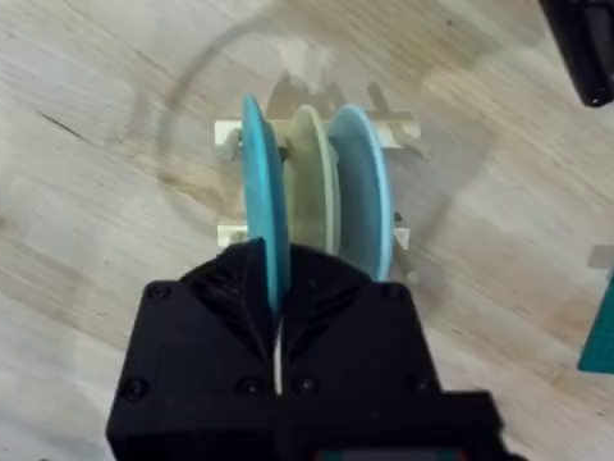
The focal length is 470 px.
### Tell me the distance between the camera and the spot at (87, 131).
11.4 inches

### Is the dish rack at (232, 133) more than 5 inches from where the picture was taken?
yes

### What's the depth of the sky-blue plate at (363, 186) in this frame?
8.7 inches

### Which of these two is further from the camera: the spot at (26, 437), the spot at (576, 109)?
the spot at (26, 437)

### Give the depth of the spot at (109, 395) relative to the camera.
14.2 inches

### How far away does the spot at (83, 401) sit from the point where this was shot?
14.2 inches

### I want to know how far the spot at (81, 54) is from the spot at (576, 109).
12.2 inches

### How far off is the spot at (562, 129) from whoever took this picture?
12.3 inches

